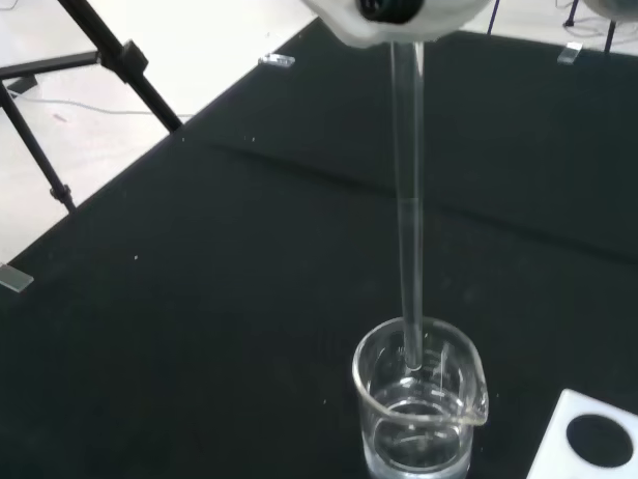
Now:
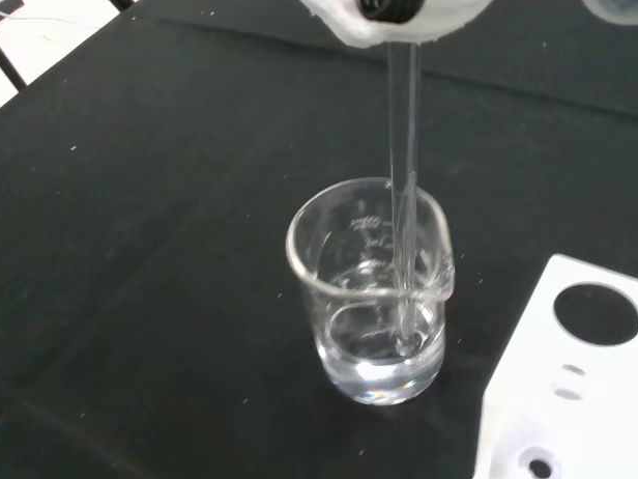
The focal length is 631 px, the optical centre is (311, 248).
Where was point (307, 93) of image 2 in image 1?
[339, 218]
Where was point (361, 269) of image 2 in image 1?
[402, 384]
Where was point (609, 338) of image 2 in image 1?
[611, 462]
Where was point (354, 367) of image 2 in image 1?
[398, 472]
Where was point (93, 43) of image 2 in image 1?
[147, 160]
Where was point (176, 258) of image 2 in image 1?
[231, 364]
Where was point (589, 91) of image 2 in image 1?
[581, 231]
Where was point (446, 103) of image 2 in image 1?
[460, 233]
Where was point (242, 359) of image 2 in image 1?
[294, 459]
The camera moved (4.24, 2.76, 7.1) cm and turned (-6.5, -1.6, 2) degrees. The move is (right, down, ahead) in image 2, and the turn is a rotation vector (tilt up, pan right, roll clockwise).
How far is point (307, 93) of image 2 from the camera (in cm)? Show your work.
In image 1: (339, 218)
Lens distortion: small
With the camera's turn undone = (339, 218) rotated by (6.5, 1.6, -2) degrees = (355, 144)
Shift in y = 144 - 93 = 51 px
Pixels from centre = 144 - 248 = -104 px
Depth = (focal length · move down - pixels from centre · move ahead) / shift = (631 · 2.76 - (-104) · 7.1) / 51 = (1741.56 - (-738.4)) / 51 = 2479.96 / 51 = 48.6 cm
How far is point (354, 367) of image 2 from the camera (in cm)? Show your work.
In image 1: (398, 472)
Lens distortion: small
With the camera's turn undone = (398, 472) rotated by (6.5, 1.6, -2) degrees = (419, 392)
Shift in x = 419 - 354 = 65 px
Pixels from centre = 419 - 311 = 108 px
Depth = (focal length · move right - pixels from centre · move ahead) / shift = (631 · 4.24 - 108 · 7.1) / 65 = (2675.44 - 766.8) / 65 = 1908.64 / 65 = 29.4 cm
